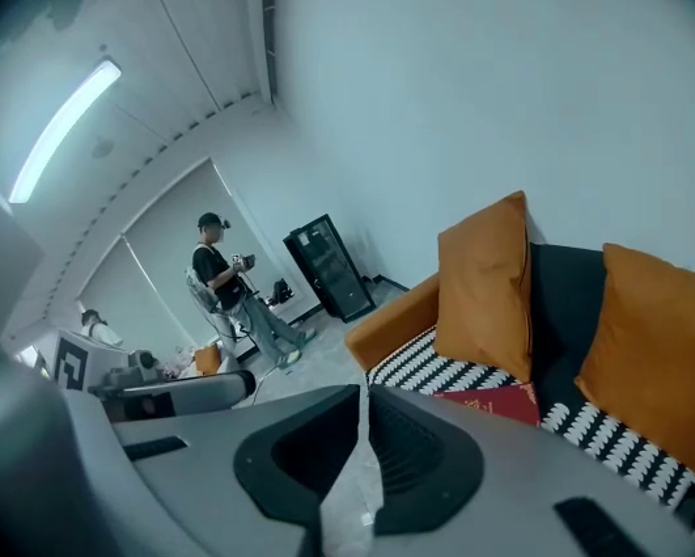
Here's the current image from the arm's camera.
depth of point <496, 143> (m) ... 0.4
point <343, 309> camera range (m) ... 2.0
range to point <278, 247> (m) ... 2.5
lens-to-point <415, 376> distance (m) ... 0.6
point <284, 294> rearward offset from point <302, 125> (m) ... 0.8
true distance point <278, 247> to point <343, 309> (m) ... 1.2
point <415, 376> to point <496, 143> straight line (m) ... 0.8
